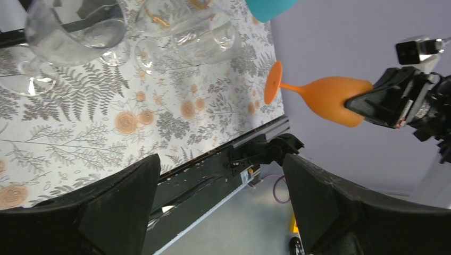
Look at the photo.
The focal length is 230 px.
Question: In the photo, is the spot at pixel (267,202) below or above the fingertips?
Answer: below

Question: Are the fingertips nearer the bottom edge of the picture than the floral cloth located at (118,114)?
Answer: yes

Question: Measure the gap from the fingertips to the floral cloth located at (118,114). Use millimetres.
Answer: 301

